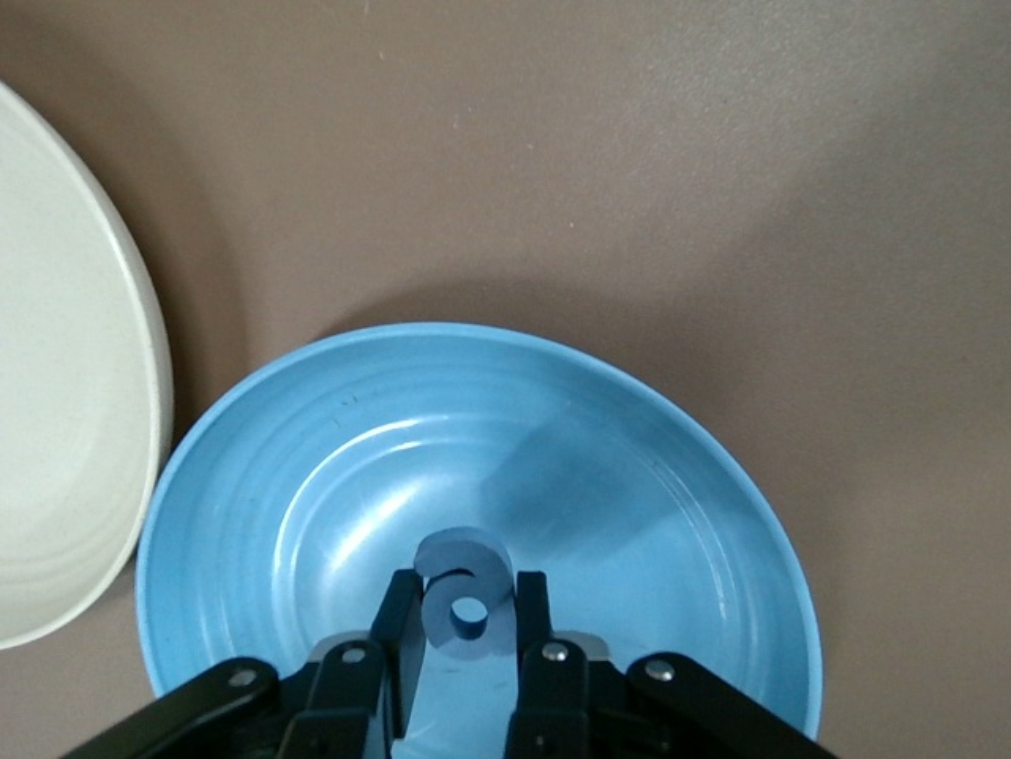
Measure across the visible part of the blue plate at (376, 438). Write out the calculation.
True size ≈ 17.5 cm
Edge pixels: (153, 498), (787, 540)
Apparent size = √((787 − 153)² + (540 − 498)²) = 635 px
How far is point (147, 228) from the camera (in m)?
0.191
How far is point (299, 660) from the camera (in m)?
0.211
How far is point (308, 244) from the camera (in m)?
0.183
